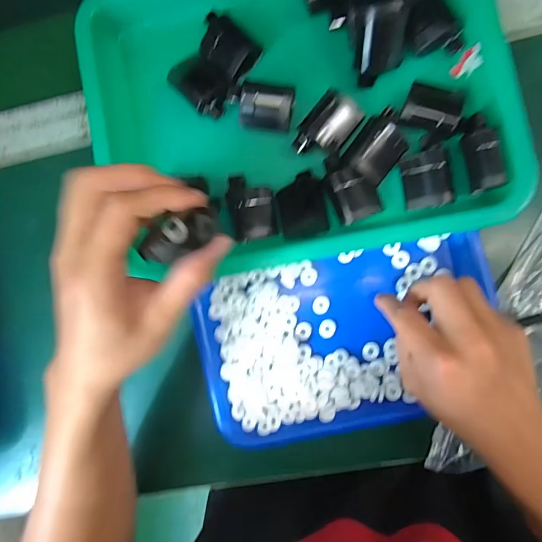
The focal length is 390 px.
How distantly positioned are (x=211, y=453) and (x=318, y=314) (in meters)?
0.18

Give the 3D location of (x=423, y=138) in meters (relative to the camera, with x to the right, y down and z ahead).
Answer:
(0.119, -0.104, 0.293)

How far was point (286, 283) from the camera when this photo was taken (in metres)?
0.35

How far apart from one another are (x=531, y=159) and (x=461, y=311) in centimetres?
12.1

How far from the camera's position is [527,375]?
0.864 ft

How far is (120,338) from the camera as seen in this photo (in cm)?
21.1

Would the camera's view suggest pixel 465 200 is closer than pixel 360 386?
Yes

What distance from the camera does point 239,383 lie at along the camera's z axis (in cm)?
35.0

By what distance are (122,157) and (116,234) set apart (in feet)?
0.52

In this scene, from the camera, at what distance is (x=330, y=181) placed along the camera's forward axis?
0.30 meters

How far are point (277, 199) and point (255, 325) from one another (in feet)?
0.38

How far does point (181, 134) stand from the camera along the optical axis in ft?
1.06

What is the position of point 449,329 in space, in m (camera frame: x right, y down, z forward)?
(0.119, 0.038, 0.258)

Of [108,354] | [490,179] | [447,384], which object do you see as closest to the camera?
[108,354]

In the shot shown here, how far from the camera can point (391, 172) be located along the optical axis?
299 millimetres

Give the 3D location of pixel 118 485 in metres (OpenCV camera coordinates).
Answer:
(-0.107, 0.150, 0.284)

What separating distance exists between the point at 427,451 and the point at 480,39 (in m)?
0.34

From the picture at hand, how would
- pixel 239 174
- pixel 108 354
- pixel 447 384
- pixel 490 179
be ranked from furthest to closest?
pixel 239 174, pixel 490 179, pixel 447 384, pixel 108 354

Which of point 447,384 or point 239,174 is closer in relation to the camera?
point 447,384

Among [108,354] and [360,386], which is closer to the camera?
[108,354]

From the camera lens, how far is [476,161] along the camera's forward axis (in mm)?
275

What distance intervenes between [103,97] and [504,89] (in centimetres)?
31.7

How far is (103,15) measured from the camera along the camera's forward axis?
1.050 feet
